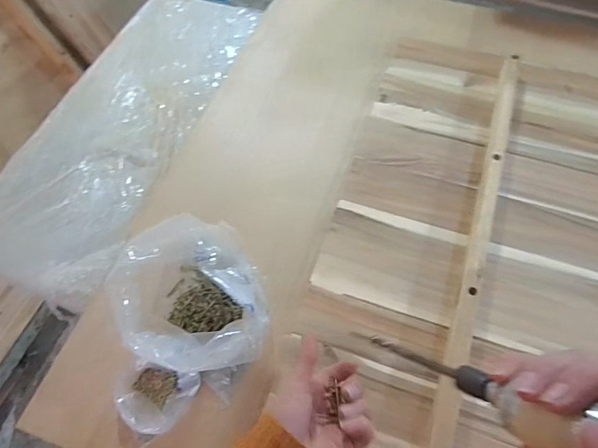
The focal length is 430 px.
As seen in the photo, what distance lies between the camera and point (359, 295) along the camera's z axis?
61.3 centimetres

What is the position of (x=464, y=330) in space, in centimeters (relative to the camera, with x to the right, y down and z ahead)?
(21.6, 14.0, 56.2)

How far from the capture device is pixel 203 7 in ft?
3.541

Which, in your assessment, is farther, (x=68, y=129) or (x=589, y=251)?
(x=68, y=129)

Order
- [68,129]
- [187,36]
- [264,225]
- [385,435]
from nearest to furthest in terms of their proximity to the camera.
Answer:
[385,435], [264,225], [68,129], [187,36]

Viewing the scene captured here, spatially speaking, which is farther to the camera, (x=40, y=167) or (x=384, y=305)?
(x=40, y=167)

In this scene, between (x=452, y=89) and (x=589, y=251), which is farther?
(x=452, y=89)

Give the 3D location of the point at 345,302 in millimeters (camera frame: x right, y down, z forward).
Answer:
(66, 113, 611)

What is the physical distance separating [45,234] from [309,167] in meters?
0.476

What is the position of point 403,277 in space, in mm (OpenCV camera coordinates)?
(151, 77, 620)

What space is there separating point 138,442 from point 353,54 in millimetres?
758

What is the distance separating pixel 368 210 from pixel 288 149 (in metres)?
0.192

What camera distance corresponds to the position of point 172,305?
2.046 ft

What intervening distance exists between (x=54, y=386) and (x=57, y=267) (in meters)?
0.213

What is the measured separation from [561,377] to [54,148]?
0.904m

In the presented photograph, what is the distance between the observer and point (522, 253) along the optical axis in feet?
2.103

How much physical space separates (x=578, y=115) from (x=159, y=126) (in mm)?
789

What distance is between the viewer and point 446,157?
737 mm

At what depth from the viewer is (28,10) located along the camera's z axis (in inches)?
48.94

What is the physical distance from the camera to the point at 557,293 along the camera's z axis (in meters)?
0.616

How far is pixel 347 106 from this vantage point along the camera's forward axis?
806 mm

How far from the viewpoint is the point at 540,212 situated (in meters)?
0.683

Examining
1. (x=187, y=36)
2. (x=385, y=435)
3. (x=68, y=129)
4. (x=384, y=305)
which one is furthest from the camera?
(x=187, y=36)
